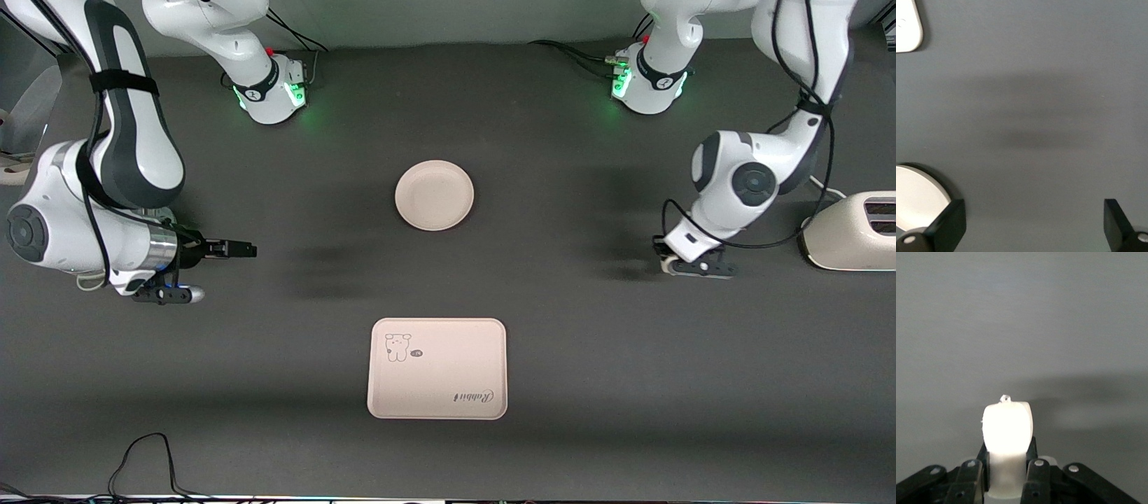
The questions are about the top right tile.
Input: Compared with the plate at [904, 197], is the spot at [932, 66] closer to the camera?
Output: Yep.
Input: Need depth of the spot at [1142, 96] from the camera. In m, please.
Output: Around 0.32 m.
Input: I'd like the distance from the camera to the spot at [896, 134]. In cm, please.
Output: Around 49 cm.
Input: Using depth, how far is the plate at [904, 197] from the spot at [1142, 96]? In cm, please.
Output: Around 54 cm.
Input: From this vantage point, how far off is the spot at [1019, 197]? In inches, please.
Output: Around 18 in.
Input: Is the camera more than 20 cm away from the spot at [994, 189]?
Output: Yep.
